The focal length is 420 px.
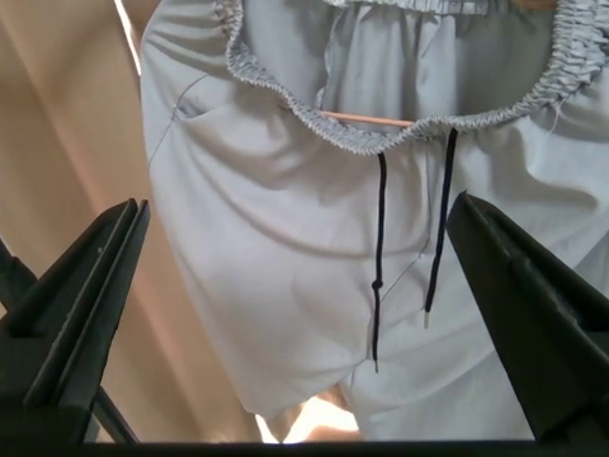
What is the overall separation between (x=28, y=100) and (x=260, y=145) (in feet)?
0.98

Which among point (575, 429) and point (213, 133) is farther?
point (213, 133)

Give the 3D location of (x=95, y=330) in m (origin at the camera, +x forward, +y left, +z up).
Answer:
(0.104, 0.055, -0.027)

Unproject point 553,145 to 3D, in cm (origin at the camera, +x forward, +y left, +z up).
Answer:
(25.6, -14.4, 4.8)

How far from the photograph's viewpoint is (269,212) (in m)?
0.44

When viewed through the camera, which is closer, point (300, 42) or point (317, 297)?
point (300, 42)

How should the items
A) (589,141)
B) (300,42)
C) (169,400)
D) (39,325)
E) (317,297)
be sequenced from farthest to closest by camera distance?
(169,400) > (317,297) > (300,42) > (589,141) > (39,325)

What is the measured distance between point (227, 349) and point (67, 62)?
39.3cm

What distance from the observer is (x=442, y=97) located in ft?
0.98

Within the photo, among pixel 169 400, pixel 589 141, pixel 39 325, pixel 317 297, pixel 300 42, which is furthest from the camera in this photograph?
pixel 169 400

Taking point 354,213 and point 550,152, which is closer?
point 550,152

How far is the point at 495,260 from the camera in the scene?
0.14 m

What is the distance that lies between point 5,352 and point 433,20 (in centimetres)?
28.7

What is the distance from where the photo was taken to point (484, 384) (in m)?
0.43

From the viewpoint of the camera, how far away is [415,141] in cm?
28.5

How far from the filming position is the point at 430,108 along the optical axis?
30.1 centimetres

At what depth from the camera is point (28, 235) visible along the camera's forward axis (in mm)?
483

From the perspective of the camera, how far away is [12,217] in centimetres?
46.0

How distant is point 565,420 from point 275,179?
32.8 centimetres

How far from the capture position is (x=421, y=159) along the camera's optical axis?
29.2 cm

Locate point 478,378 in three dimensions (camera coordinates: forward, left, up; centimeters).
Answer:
(43.5, -17.3, -15.1)

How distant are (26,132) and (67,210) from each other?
0.11 m

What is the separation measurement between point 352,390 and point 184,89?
390 mm
